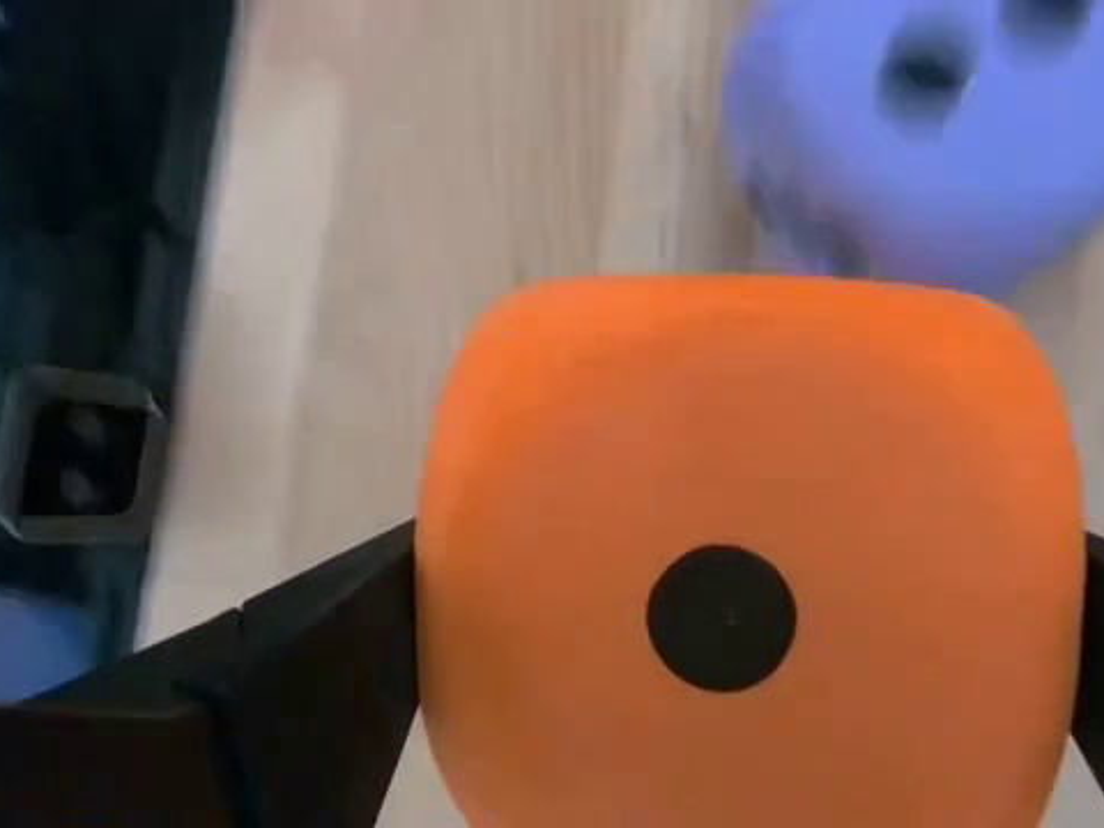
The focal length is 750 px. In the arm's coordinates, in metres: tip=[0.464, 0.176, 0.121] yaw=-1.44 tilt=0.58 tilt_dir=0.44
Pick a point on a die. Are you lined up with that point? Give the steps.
Die: at (748, 546)
Going straight down, the gripper lands at: (724, 544)
Offset right in the picture ≈ 0.006 m
Offset up in the picture ≈ -0.001 m
Picture right, in the arm's axes = (cos(yaw), sin(yaw)) = (cos(-1.44), sin(-1.44)) = (0.130, -0.991)
Picture up, in the arm's axes = (-sin(yaw), cos(yaw)) = (0.991, 0.130)
Move = offset right × picture right + offset up × picture up = 0.006 × (0.130, -0.991) + (-0.001) × (0.991, 0.130) = (0.000, -0.006) m
Target = tip + move = (0.464, 0.176) + (0.000, -0.006) = (0.464, 0.170) m
Length of the move = √(0.000² + (-0.006)²) = 0.006 m
Lined up (within 0.02 m)? 0.006 < 0.02, so yes
